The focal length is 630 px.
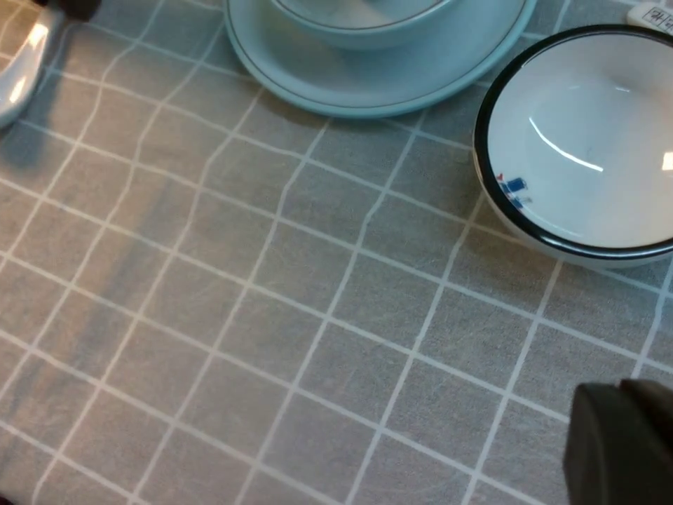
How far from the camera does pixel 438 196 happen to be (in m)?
0.334

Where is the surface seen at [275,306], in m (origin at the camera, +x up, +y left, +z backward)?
(-0.028, 0.032, -0.335)

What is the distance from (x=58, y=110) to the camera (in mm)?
414

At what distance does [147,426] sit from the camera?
0.330 metres

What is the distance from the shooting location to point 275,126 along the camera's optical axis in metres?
0.372

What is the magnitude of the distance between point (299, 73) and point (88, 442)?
0.227 m

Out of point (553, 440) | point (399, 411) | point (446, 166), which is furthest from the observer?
point (446, 166)

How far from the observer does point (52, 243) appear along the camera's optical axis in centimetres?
38.2

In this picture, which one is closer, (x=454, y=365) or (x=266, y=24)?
(x=454, y=365)

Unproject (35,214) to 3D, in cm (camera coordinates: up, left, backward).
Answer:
(2.2, 17.7, -39.2)

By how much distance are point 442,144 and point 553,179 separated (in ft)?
0.230

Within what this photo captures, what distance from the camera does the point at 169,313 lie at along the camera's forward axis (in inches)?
13.72

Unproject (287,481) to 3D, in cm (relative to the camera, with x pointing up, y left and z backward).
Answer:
(-10.9, 2.3, -30.4)

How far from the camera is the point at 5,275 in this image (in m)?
0.382

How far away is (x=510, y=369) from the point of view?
0.297 metres

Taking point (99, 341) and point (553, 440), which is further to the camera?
point (99, 341)

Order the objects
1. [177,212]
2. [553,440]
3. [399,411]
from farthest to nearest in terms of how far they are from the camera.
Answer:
[177,212] → [399,411] → [553,440]

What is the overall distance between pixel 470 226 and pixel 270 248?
0.354ft

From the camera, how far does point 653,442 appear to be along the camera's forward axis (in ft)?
0.241

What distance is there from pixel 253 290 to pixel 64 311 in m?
0.109

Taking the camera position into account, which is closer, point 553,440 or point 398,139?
point 553,440

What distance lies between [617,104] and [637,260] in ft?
0.292

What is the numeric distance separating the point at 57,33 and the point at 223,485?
1.021 ft
